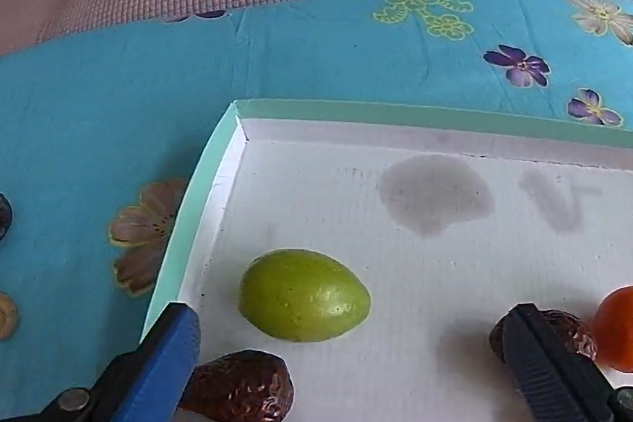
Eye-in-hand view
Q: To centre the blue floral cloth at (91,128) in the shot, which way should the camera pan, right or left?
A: left
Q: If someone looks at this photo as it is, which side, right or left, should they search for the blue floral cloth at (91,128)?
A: left
